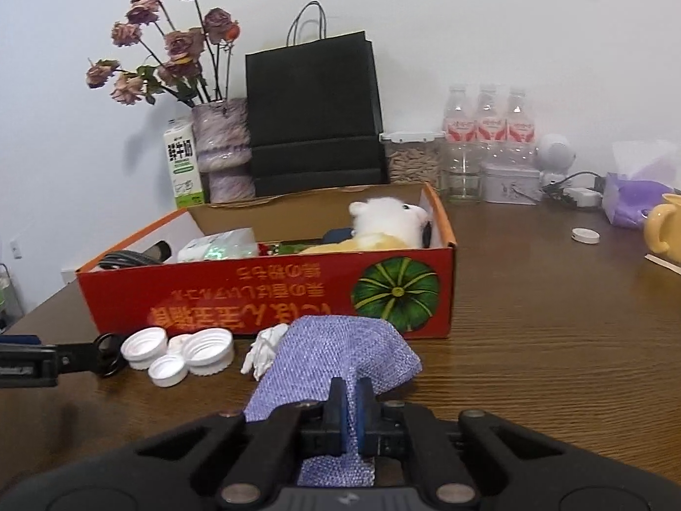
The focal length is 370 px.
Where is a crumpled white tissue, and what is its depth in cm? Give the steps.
Location: (263, 350)
Edges: (252, 373), (274, 326)
Apparent span = √((274 − 252)² + (373 − 326)²) = 52 px
Physical span ≈ 3.6 cm
Depth = focal length × physical span / apparent span = 370 × 3.6 / 52 = 25.6 cm
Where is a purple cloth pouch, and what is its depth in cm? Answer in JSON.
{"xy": [344, 352], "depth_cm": 15.8}
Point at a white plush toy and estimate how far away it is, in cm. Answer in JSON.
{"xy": [388, 218], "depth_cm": 28.7}
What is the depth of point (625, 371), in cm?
19.6
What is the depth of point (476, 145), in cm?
61.5
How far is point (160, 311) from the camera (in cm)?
27.4
